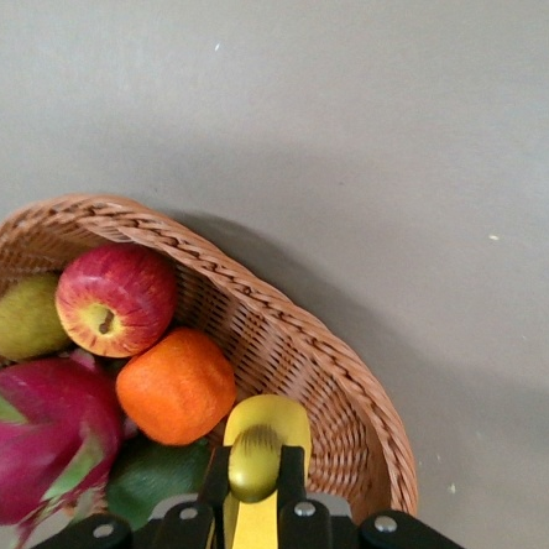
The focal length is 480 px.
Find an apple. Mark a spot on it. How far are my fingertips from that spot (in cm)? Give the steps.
Where the fingertips would meet: at (258, 472), depth ≈ 16.4 cm
Apple: at (118, 289), depth ≈ 28.6 cm
Ahead = object depth − fingertip depth = 28.6 − 16.4 = 12.2 cm
Right of the fingertips ≈ -9.2 cm
Down from the fingertips ≈ -6.5 cm
Total distance = √(ahead² + right² + down²) = √(12.2² + (-9.2)² + (-6.5)²) = 16.6 cm
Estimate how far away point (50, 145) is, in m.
0.347
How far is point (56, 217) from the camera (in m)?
0.285
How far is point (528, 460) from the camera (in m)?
0.316
